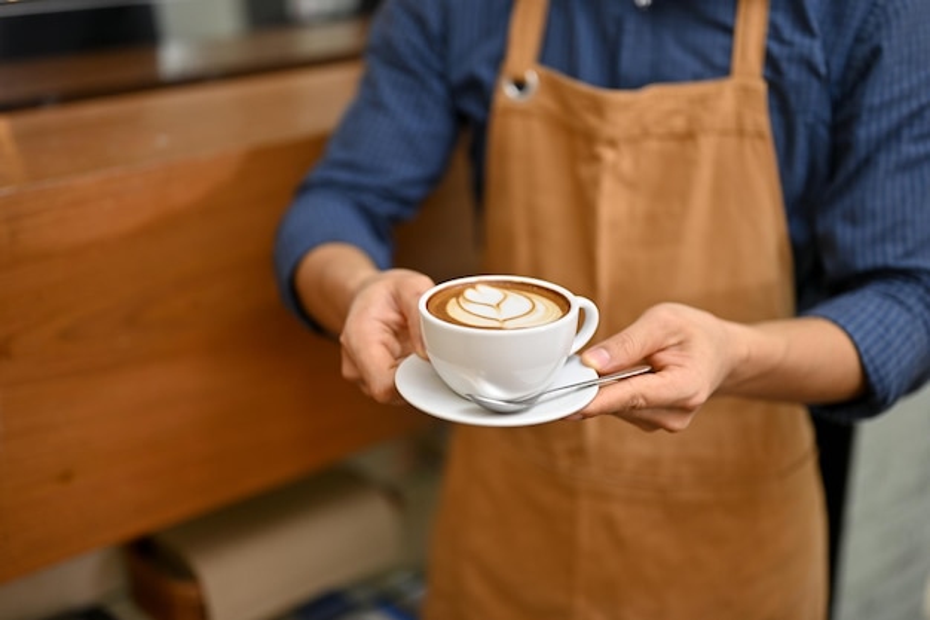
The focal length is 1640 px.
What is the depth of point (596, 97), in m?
1.459
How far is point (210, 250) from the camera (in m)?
1.585
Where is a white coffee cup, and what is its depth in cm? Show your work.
Position in the image: (502, 332)
Opposite edges: (424, 336), (596, 327)
Size in the image = √((596 − 424)² + (336 − 327)²) = 172 px
Real size ≈ 12.3 cm
Depth = focal length × real size / size in the image = 1640 × 12.3 / 172 = 117.3 cm
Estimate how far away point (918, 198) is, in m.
1.352
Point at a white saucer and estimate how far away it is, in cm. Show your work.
Position in the image: (470, 412)
Opposite edges: (397, 390), (593, 399)
Size in the image = √((593 − 397)² + (399 − 390)²) = 196 px
Real size ≈ 14.2 cm
Depth = focal length × real size / size in the image = 1640 × 14.2 / 196 = 118.8 cm
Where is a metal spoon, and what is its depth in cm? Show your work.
Position in the image: (535, 397)
Opposite edges: (465, 397), (651, 369)
Size in the image = √((651 − 465)² + (397 − 369)²) = 188 px
Real size ≈ 13.4 cm
Depth = focal length × real size / size in the image = 1640 × 13.4 / 188 = 116.9 cm
